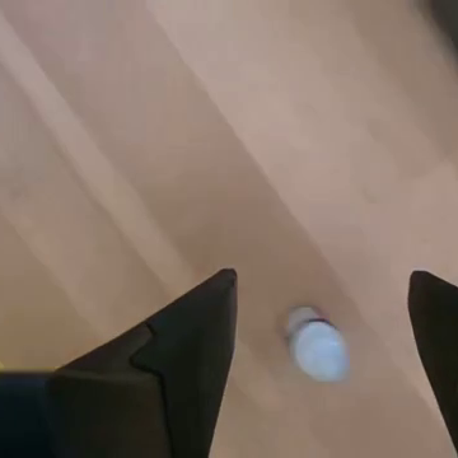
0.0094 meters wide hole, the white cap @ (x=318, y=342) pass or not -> No
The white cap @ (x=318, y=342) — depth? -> About 0.141 meters.
